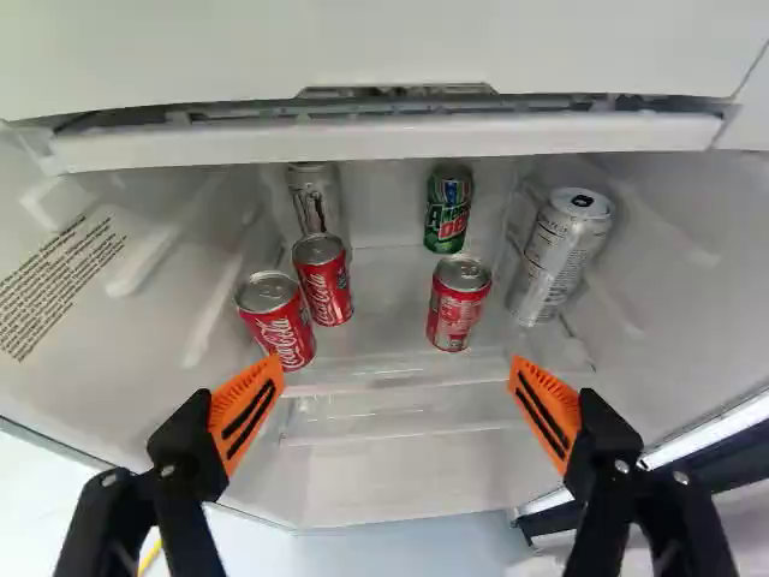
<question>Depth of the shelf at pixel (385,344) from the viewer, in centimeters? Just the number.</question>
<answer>56.4</answer>
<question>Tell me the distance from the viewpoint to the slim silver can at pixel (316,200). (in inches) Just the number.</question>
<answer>13.5</answer>
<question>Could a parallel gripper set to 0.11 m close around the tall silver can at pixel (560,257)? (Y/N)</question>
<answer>Y</answer>
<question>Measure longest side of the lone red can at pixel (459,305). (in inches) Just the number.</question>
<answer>4.3</answer>
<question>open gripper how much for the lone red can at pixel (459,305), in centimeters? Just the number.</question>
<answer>5.2</answer>
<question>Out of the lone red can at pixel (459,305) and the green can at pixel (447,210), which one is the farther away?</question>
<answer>green can</answer>
